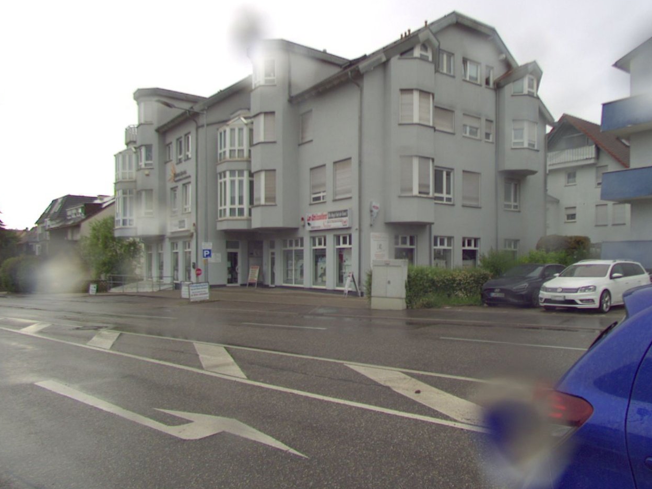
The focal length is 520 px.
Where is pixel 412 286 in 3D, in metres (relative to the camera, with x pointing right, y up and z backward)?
(2.78, -1.31, -16.54)

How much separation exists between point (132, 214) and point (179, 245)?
5.63 meters

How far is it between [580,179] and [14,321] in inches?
1438

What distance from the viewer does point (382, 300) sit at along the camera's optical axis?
1637cm

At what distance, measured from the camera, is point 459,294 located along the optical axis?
18.0m

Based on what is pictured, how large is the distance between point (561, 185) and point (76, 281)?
4070 centimetres

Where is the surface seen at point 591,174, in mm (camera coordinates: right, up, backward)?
(19564, 5001, -37482)

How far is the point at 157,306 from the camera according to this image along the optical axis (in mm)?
22854

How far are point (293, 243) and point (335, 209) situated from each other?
13.7 ft

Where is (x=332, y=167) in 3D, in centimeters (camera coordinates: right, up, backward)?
(34, 342, -2393)

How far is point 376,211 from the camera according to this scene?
72.5 feet

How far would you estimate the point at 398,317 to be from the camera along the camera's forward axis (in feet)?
52.6

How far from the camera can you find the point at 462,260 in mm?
25356

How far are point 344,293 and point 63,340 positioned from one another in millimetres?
12103

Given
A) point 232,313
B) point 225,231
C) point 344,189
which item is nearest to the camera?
point 232,313

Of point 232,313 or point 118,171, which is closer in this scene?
point 232,313

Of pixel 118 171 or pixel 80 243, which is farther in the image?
pixel 80 243

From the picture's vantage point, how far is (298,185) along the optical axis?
26.3m

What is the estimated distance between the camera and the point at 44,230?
7953 cm

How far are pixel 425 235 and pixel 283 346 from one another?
613 inches

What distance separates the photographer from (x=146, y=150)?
34.3 metres

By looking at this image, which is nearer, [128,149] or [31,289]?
[128,149]

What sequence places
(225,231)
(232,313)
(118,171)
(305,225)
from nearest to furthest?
(232,313) < (305,225) < (225,231) < (118,171)
